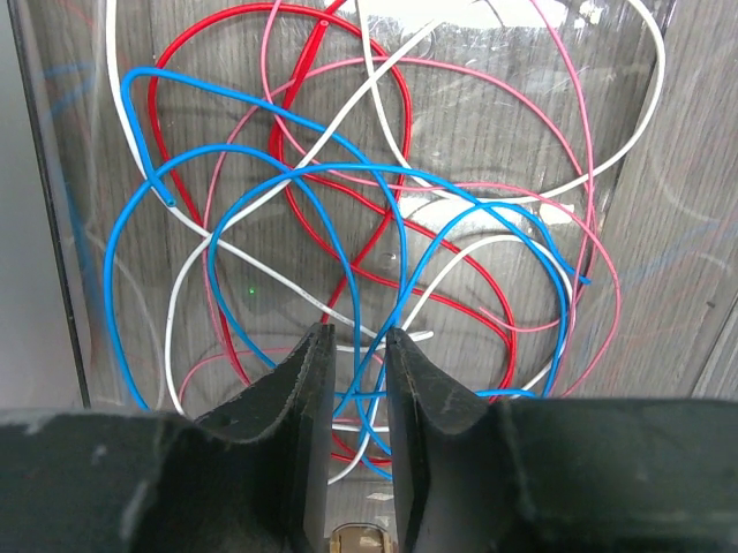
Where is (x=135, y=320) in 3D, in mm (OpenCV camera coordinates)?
(-86, 15, 165)

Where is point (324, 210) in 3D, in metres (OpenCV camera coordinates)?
(-0.014, -0.022, 0.143)

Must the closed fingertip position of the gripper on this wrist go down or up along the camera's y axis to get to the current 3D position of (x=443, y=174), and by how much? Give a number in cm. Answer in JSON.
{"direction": "up", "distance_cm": 5.3}

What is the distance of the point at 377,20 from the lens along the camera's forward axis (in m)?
0.13

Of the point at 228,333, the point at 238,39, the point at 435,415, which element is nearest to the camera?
the point at 435,415

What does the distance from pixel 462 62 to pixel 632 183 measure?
75 millimetres

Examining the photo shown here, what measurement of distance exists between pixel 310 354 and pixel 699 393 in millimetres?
187

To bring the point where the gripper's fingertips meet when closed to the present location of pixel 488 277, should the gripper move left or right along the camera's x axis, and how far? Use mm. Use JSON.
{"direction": "right", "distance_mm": 46}

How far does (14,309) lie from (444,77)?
14.5cm

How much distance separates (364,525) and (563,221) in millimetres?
148

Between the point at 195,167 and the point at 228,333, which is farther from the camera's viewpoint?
the point at 228,333

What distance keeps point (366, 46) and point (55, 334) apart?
136 millimetres

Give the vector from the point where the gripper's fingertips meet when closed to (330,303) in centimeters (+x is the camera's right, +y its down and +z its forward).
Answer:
(-1.1, -0.9, 1.6)

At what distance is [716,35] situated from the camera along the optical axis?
14.0cm

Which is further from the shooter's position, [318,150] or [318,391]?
[318,150]

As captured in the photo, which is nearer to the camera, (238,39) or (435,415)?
(435,415)

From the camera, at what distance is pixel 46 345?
14.7 centimetres

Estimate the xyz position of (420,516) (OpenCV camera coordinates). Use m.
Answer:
(0.007, 0.035, 0.066)

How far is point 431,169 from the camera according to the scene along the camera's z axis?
0.15 meters

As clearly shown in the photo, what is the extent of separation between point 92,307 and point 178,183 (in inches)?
2.27

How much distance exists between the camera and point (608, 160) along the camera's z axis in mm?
153

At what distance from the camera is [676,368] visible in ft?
0.63

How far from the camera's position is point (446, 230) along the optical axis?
15.4cm

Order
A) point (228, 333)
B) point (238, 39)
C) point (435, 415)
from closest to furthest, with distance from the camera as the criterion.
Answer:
point (435, 415), point (238, 39), point (228, 333)

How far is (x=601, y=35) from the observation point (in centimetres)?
13.7

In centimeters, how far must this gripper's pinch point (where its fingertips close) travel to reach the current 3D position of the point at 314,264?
3.1

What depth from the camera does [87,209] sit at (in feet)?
0.48
